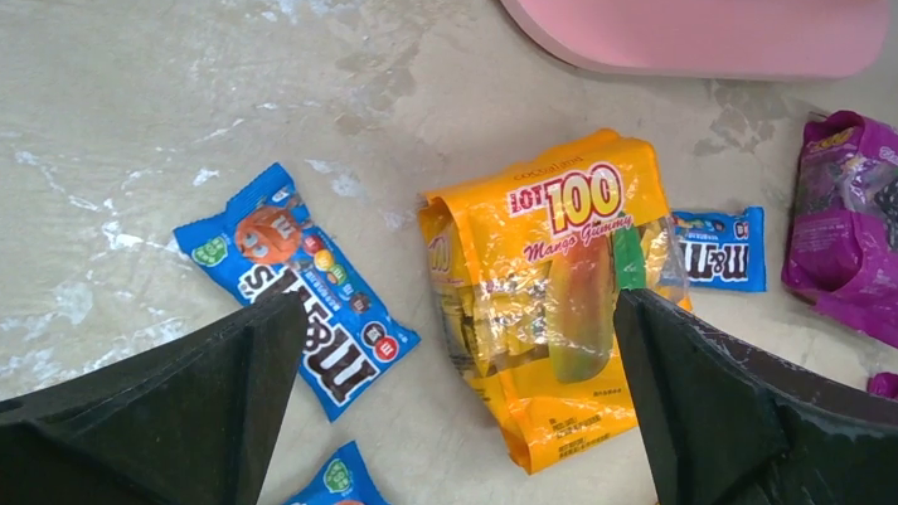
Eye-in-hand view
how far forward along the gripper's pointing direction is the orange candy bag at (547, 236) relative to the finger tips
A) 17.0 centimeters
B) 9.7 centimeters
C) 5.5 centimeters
B)
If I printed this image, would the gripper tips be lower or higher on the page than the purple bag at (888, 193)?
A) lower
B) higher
A)
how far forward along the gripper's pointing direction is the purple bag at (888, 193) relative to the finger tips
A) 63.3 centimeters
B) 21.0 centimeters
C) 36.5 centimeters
B)
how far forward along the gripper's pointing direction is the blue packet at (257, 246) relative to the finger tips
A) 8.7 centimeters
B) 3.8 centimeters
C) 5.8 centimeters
A)
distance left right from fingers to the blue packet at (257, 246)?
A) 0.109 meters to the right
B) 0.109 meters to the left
B)
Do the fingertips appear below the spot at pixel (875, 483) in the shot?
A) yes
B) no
B)
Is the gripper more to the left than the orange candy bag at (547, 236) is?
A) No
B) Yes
B)
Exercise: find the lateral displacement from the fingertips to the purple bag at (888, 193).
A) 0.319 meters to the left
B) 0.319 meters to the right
B)
